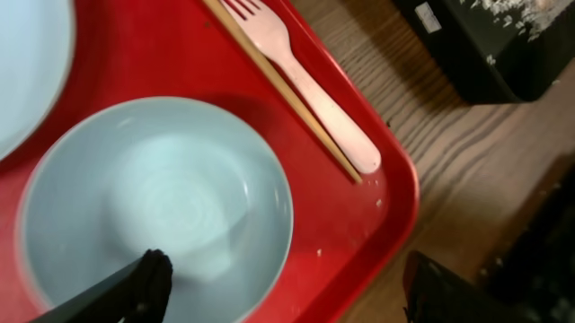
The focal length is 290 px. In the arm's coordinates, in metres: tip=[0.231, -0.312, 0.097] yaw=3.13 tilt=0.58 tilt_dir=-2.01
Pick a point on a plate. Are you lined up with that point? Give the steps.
Plate: at (37, 21)
Spot straight below the gripper: (248, 225)
Offset right in the picture: about -0.117 m
Offset up in the picture: about 0.114 m
Picture right, in the arm's axes = (cos(yaw), sin(yaw)) = (cos(3.13), sin(3.13)) = (-1.000, 0.012)
Picture up, in the arm's axes = (-sin(yaw), cos(yaw)) = (-0.012, -1.000)
Move = offset right * picture right + offset up * picture up = -0.117 * (-1.000, 0.012) + 0.114 * (-0.012, -1.000) = (0.116, -0.115) m
Goal = tip + move = (0.231, -0.312) + (0.116, -0.115) = (0.347, -0.427) m
Length of the move = sqrt(0.116^2 + (-0.115)^2) = 0.163 m
Lined up (within 0.02 m)? 0.163 >= 0.02, so no
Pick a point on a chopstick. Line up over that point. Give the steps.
Chopstick: at (324, 140)
Spot straight below the gripper: (248, 225)
Offset right in the picture: about 0.052 m
Offset up in the picture: about 0.056 m
Picture right, in the arm's axes = (cos(yaw), sin(yaw)) = (cos(3.13), sin(3.13)) = (-1.000, 0.012)
Picture up, in the arm's axes = (-sin(yaw), cos(yaw)) = (-0.012, -1.000)
Move = offset right * picture right + offset up * picture up = 0.052 * (-1.000, 0.012) + 0.056 * (-0.012, -1.000) = (-0.053, -0.055) m
Goal = tip + move = (0.231, -0.312) + (-0.053, -0.055) = (0.178, -0.367) m
Length of the move = sqrt((-0.053)^2 + (-0.055)^2) = 0.076 m
Lined up before the move (within 0.02 m)? 0.076 >= 0.02, so no
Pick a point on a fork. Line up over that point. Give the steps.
Fork: at (258, 21)
Spot straight below the gripper: (248, 225)
Offset right in the picture: about 0.003 m
Offset up in the picture: about 0.131 m
Picture right, in the arm's axes = (cos(yaw), sin(yaw)) = (cos(3.13), sin(3.13)) = (-1.000, 0.012)
Picture up, in the arm's axes = (-sin(yaw), cos(yaw)) = (-0.012, -1.000)
Move = offset right * picture right + offset up * picture up = 0.003 * (-1.000, 0.012) + 0.131 * (-0.012, -1.000) = (-0.005, -0.131) m
Goal = tip + move = (0.231, -0.312) + (-0.005, -0.131) = (0.226, -0.443) m
Length of the move = sqrt((-0.005)^2 + (-0.131)^2) = 0.131 m
Lined up before the move (within 0.02 m)? 0.131 >= 0.02, so no
